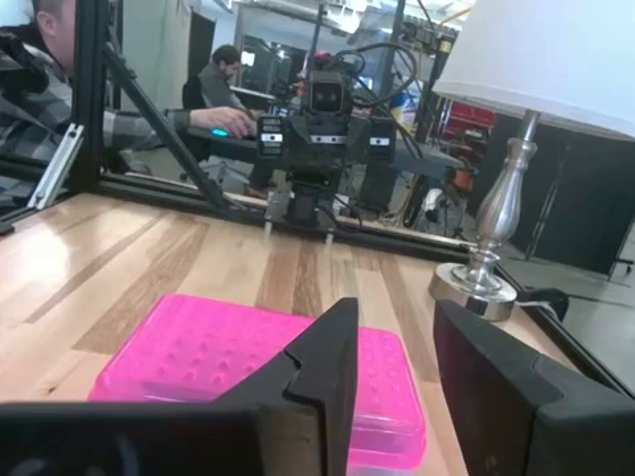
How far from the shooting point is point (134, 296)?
468mm

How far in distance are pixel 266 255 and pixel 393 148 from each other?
0.241m

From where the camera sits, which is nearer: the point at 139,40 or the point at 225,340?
the point at 225,340

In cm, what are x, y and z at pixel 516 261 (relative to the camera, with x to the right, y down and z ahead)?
(191.0, 22.2, 395.1)

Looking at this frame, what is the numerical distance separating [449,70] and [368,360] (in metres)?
0.409

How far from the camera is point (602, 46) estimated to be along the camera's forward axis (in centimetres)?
43.9

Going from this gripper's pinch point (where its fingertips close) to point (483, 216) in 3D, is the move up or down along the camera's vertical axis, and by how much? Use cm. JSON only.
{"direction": "up", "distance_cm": 5.0}

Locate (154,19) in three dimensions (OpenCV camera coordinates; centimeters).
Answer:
(-142.3, -192.4, 391.1)

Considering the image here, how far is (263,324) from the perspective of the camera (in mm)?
349

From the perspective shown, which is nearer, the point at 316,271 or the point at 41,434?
the point at 41,434

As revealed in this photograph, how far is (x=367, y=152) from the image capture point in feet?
1.913

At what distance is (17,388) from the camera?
32.2 cm

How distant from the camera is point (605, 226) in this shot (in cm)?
379.8

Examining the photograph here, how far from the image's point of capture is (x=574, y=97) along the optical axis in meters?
0.434

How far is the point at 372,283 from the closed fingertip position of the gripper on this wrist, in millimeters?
527

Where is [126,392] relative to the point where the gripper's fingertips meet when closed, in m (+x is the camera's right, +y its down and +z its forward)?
(-0.132, 0.071, 0.154)

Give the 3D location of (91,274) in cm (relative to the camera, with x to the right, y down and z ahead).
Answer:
(-24.7, 4.0, 49.6)

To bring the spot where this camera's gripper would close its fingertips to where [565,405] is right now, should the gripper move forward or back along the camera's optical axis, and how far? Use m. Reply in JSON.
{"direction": "back", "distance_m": 0.054}

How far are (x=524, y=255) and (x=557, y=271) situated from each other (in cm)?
33.4

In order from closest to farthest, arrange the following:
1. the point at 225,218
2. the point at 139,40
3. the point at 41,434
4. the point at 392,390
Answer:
the point at 41,434 → the point at 392,390 → the point at 225,218 → the point at 139,40

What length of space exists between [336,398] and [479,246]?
590 millimetres

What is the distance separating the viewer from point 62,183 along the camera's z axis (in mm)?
707

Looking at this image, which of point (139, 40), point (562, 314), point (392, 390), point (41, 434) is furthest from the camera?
point (139, 40)

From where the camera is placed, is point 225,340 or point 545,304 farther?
point 545,304

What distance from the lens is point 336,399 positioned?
2.75 inches

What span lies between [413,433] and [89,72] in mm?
691

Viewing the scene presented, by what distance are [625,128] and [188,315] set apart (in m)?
0.482
